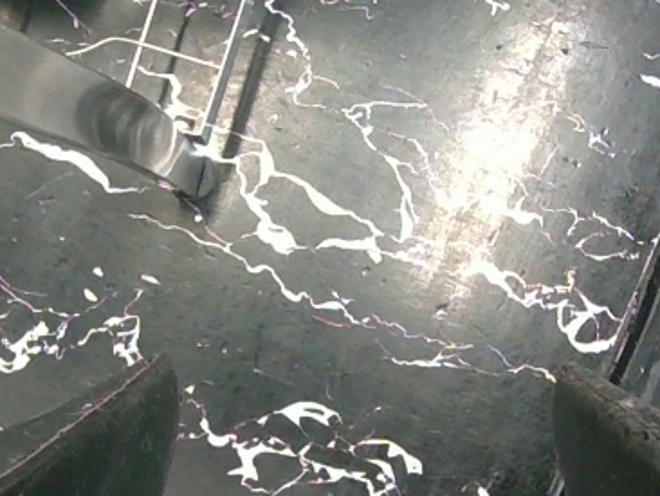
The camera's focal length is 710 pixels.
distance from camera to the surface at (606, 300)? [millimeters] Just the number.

363

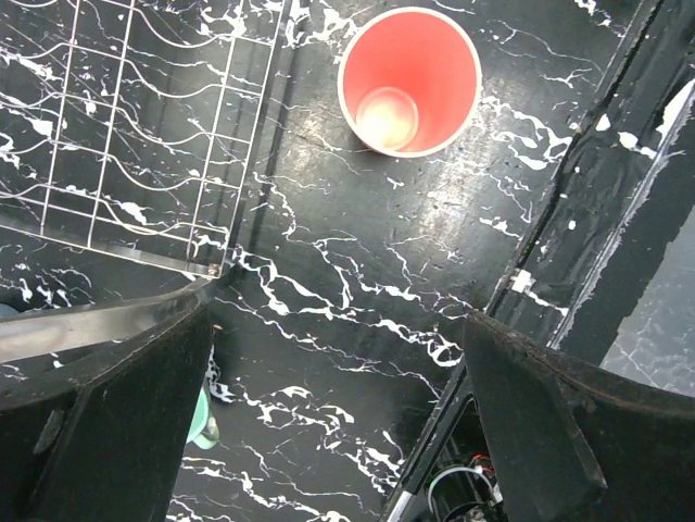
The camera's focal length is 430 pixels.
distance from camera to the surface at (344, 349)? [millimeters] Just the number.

418

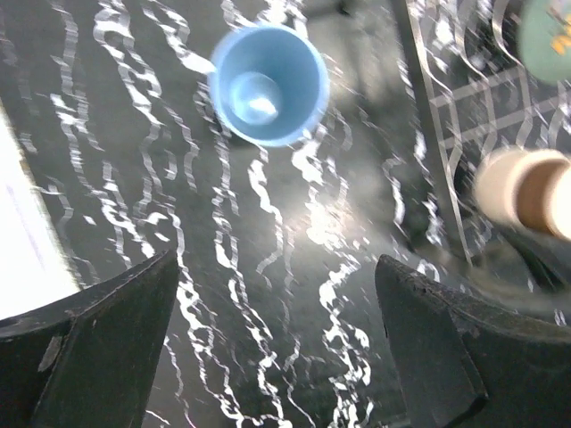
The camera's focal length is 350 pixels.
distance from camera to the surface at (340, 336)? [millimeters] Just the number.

412

